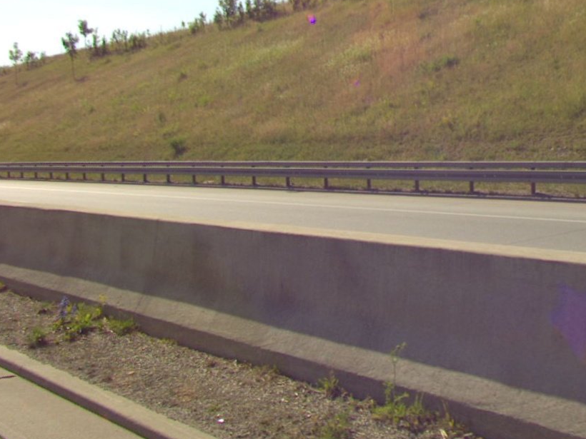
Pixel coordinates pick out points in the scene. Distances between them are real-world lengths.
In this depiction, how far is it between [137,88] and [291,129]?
1206 inches

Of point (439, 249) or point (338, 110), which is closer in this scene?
point (439, 249)

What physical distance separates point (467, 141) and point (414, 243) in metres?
14.6

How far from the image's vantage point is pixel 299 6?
65.1m

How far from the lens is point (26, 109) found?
72714mm

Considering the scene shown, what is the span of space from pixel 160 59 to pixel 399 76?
1732 inches

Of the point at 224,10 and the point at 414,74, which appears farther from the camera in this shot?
the point at 224,10

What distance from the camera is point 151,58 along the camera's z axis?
7506cm

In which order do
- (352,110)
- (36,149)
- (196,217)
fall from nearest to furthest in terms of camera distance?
(196,217) → (352,110) → (36,149)

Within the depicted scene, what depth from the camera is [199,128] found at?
129 feet

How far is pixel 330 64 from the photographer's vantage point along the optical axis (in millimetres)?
41075

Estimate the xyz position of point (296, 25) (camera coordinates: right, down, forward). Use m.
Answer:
(0.31, -15.60, 58.47)

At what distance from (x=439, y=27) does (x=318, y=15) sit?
2154 cm

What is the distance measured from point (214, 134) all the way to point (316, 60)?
10.5 metres

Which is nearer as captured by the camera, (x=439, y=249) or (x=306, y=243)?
(x=439, y=249)

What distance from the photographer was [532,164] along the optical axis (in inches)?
807

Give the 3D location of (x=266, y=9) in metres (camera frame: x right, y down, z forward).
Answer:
(-2.53, -19.66, 68.34)

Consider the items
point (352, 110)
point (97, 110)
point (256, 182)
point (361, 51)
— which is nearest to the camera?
point (256, 182)

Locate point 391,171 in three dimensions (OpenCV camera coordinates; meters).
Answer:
(2.97, -1.38, 21.21)

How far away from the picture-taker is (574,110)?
21980mm

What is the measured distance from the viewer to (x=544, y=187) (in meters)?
18.6

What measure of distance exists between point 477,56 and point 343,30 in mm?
19907

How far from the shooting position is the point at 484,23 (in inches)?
1367
